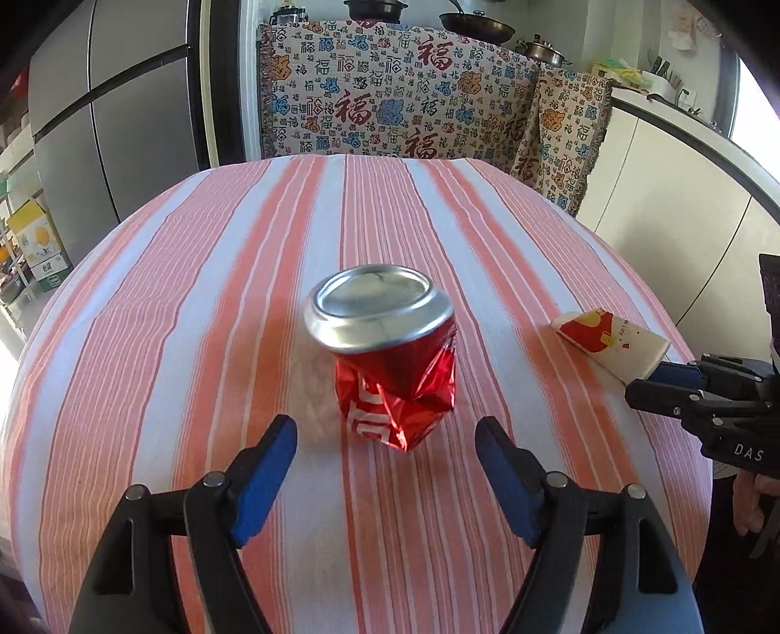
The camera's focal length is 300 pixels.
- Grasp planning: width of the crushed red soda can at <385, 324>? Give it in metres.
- Approximately 0.053 metres
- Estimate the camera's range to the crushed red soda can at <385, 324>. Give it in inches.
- Approximately 4.3 inches
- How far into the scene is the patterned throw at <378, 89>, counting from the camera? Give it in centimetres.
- Approximately 70.1 centimetres
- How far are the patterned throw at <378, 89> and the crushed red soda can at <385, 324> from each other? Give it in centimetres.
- Approximately 97.2 centimetres
